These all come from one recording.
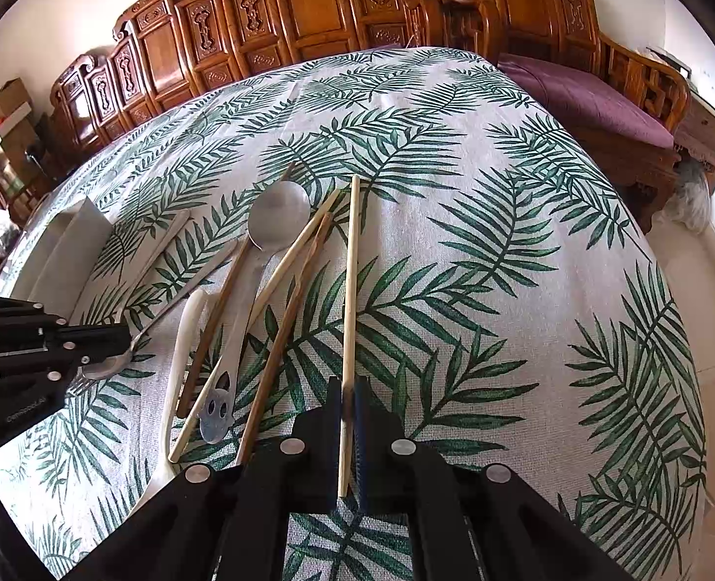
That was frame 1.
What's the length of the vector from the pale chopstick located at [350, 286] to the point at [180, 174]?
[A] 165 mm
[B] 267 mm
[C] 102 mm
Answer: [B]
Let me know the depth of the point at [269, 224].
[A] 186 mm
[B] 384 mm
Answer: [A]
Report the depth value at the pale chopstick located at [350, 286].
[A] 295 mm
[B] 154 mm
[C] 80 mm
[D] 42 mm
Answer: [B]
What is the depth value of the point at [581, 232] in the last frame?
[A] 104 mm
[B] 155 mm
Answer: [B]
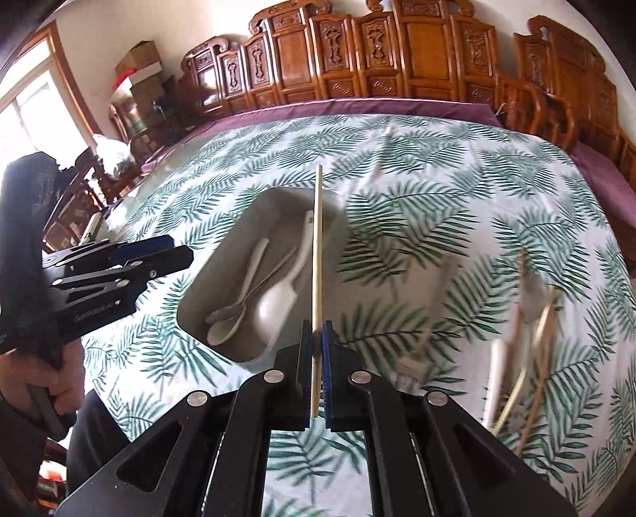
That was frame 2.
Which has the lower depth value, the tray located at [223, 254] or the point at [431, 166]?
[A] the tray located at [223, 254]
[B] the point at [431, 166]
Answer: [A]
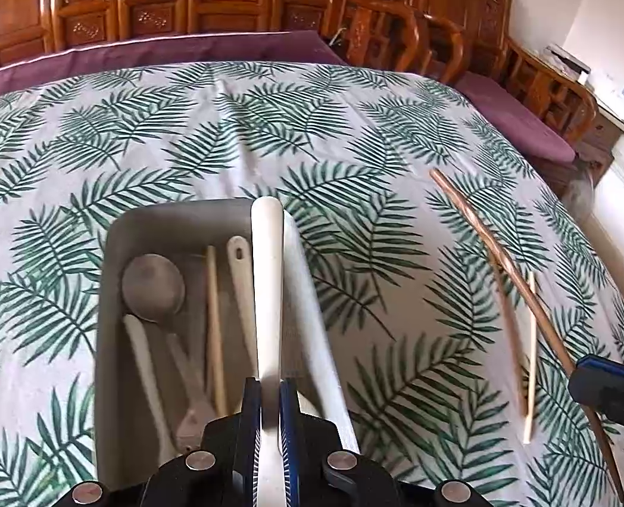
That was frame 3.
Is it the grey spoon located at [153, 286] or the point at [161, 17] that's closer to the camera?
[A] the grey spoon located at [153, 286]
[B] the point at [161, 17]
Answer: [A]
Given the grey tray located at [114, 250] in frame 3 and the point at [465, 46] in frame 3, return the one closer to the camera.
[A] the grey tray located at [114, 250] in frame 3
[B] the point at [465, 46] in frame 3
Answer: [A]
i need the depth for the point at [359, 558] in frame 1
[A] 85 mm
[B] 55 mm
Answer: [A]
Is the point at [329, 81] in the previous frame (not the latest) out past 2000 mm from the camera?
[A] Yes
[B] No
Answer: [B]
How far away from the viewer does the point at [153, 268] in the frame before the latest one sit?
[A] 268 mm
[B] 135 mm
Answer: [B]
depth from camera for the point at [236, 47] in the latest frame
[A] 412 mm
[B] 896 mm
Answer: [B]
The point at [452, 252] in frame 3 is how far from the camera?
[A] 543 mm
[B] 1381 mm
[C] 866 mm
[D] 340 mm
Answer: [D]
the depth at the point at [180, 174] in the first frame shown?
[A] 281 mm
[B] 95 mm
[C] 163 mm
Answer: [A]
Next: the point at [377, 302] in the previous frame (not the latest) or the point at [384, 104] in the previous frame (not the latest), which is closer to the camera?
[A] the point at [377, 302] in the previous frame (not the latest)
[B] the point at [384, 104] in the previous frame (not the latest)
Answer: [A]
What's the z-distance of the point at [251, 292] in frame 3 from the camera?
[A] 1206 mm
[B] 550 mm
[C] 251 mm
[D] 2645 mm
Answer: [C]
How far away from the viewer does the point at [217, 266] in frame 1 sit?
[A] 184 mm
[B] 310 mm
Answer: [A]
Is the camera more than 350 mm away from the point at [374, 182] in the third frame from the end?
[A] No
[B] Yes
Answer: [A]
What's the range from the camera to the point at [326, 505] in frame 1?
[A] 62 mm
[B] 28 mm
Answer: [A]
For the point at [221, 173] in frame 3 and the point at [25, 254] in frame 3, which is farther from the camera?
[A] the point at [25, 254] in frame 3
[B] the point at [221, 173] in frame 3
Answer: [B]
